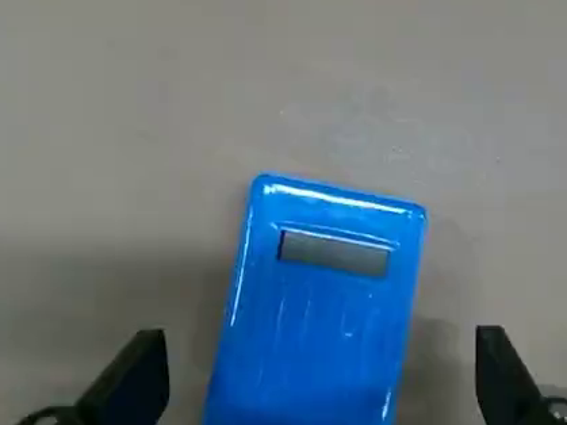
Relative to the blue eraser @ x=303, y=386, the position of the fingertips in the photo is higher.
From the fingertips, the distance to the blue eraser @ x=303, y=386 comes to 2.0 centimetres.
